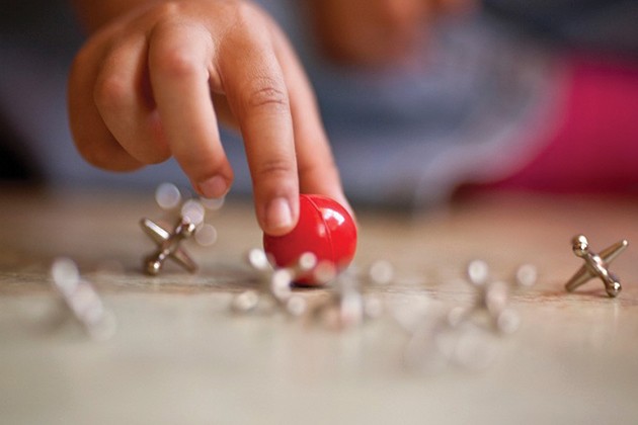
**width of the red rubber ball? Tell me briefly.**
My estimate is 24 mm.

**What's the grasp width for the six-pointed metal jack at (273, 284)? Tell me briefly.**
19 mm or so.

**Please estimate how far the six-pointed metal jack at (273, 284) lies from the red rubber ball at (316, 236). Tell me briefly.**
approx 19 mm

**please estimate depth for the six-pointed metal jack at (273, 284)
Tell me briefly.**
The camera is 295 mm from the six-pointed metal jack at (273, 284).

